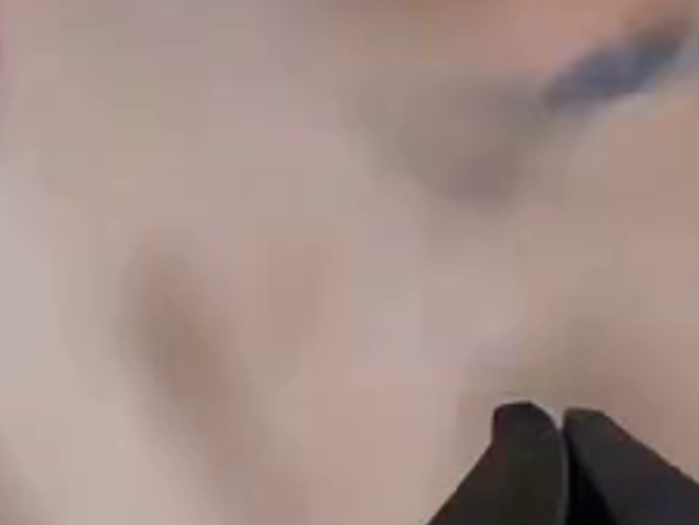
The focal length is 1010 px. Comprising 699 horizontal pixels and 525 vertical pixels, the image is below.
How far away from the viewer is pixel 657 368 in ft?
0.652

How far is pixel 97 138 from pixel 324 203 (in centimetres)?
5.6

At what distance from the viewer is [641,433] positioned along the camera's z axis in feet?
0.649

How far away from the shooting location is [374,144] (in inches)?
8.70

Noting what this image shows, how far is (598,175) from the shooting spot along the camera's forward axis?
8.18 inches

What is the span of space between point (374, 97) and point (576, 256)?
0.056 meters

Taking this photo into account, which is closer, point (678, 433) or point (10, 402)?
point (678, 433)

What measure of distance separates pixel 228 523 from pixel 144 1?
4.70 inches

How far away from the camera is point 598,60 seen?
0.212 meters

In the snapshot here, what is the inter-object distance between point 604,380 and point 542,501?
12.8 centimetres

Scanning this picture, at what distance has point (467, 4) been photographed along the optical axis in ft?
0.724

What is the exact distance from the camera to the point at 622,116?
0.683ft

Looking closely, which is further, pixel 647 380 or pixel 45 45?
pixel 45 45

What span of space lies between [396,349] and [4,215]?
0.316 ft

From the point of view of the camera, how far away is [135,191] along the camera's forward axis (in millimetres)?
233

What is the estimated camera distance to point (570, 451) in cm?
9.0

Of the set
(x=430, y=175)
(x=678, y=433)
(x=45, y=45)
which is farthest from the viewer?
(x=45, y=45)

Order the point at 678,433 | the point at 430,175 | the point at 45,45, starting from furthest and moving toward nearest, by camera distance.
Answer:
the point at 45,45, the point at 430,175, the point at 678,433

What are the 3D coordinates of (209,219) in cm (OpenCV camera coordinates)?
(-3.0, -1.0, 22.8)

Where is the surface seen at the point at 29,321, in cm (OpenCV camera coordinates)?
(-7.0, 1.3, 23.5)

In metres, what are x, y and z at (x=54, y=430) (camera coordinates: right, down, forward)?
(-0.064, 0.037, 0.229)

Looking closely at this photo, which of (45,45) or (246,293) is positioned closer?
(246,293)

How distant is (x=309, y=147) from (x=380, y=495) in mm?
77
